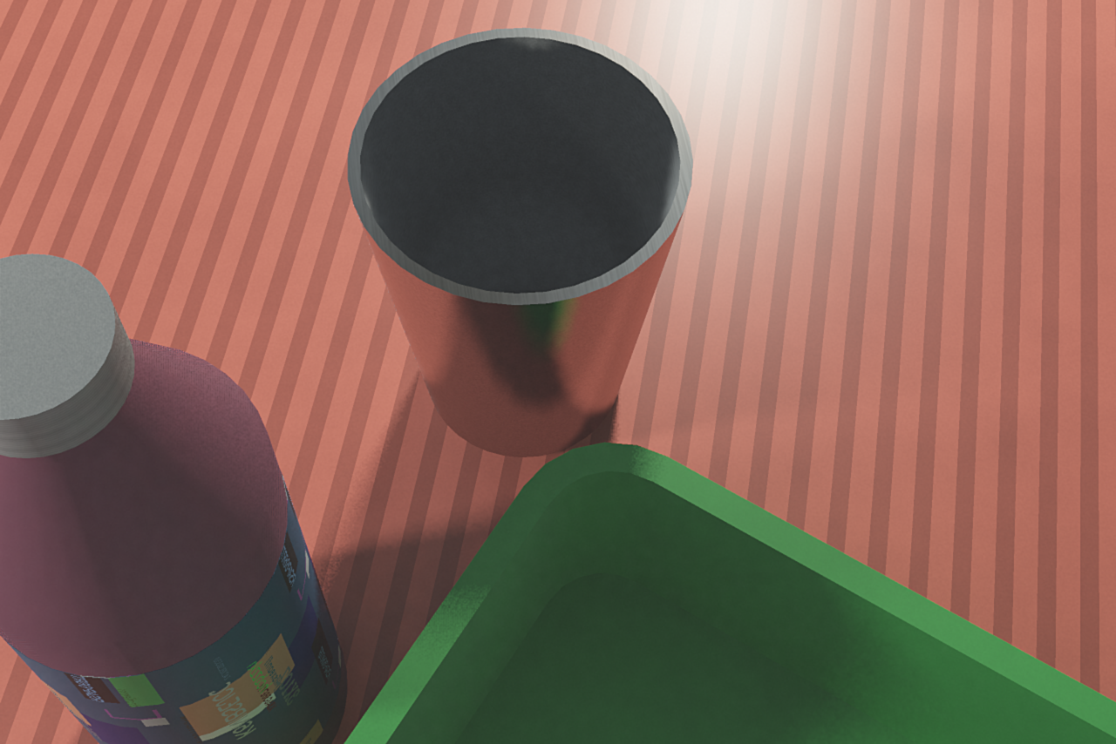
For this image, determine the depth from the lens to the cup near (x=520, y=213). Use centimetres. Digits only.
42.0
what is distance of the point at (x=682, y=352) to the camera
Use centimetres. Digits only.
44.2
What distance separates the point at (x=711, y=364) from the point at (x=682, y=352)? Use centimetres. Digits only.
0.9
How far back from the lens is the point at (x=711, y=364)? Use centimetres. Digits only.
44.0
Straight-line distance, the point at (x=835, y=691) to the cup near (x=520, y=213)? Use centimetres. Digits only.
15.4
